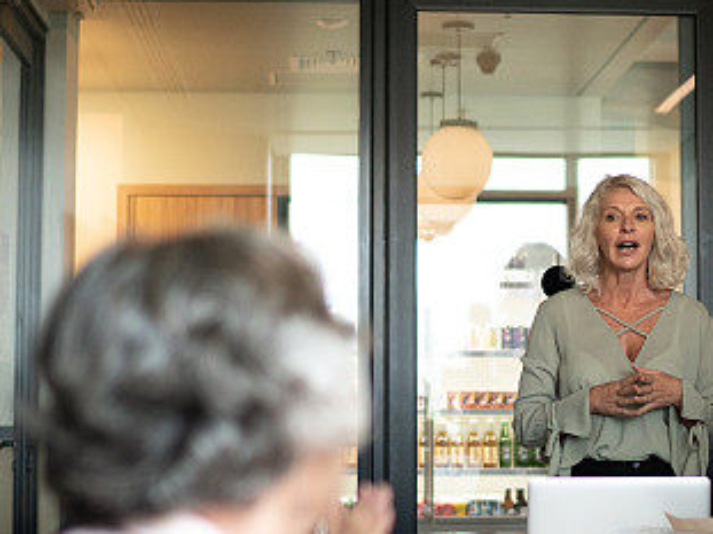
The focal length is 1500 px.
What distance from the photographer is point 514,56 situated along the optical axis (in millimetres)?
4863

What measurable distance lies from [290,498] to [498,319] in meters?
3.73

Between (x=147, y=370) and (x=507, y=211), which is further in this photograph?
(x=507, y=211)

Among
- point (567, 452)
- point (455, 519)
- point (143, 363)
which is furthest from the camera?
point (455, 519)

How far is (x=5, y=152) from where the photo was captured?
497 centimetres

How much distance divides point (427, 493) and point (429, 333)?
51cm

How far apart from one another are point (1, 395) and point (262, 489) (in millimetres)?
3985

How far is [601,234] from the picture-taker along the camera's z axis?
13.7ft

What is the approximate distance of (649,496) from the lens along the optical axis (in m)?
2.62

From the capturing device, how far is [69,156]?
514 centimetres

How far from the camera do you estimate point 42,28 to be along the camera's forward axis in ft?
16.7

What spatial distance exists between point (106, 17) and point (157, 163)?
0.51 meters

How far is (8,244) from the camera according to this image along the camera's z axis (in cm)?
496

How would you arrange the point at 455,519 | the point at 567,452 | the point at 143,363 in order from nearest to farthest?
1. the point at 143,363
2. the point at 567,452
3. the point at 455,519

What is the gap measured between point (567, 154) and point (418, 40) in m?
0.61

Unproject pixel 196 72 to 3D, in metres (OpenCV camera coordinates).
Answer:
(-0.53, -0.65, 5.04)

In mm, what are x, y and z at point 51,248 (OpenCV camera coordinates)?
(-1006, -61, 5068)

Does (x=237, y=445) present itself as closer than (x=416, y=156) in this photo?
Yes

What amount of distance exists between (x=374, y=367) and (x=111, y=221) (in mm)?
987

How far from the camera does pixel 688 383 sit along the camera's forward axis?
392 centimetres

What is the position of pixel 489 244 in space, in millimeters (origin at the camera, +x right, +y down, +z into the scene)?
(432, -74, 4833)

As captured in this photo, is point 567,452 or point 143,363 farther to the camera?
point 567,452

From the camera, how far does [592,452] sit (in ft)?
12.9
